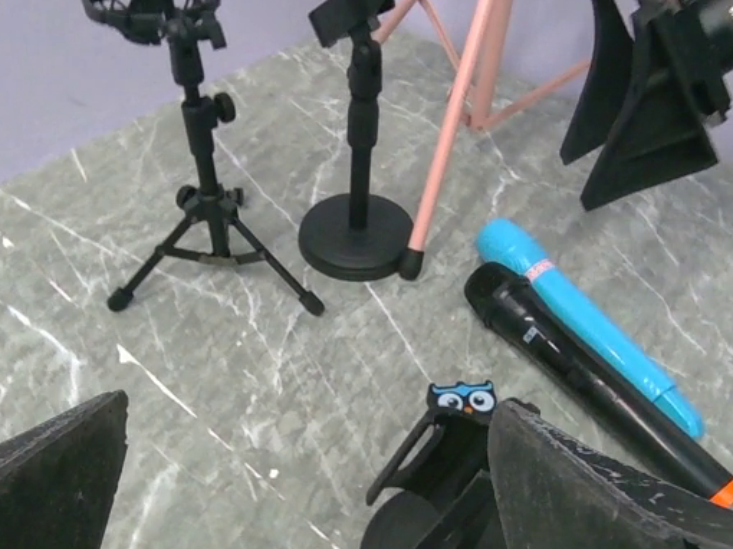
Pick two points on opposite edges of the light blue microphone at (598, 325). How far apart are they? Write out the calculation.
Real span ≈ 21.6 cm
Edge pixels: (483, 227), (693, 407)
Span in pixels = √((693 − 483)² + (407 − 227)²) = 277 px
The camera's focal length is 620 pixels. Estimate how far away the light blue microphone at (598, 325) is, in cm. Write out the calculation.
Depth = focal length × real span / span in pixels = 620 × 21.6 / 277 = 48.3 cm
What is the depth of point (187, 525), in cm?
41.0
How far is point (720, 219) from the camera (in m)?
0.61
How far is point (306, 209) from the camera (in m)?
0.62
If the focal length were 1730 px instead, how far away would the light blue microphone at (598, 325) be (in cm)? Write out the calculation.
Depth = focal length × real span / span in pixels = 1730 × 21.6 / 277 = 134.9 cm
